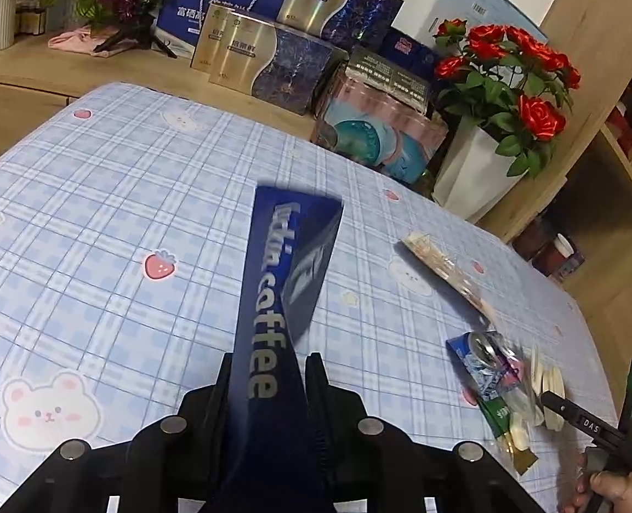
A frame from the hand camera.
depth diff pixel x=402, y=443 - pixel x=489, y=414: -21.9 centimetres
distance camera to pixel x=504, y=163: 53.2 centimetres
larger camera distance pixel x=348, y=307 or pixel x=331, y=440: Pixel x=348, y=307
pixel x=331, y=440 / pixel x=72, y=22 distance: 103.0 centimetres
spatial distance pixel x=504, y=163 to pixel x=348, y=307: 44.6 centimetres
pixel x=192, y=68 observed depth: 63.1 centimetres
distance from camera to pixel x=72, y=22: 54.9 centimetres
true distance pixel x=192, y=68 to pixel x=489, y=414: 80.7 centimetres
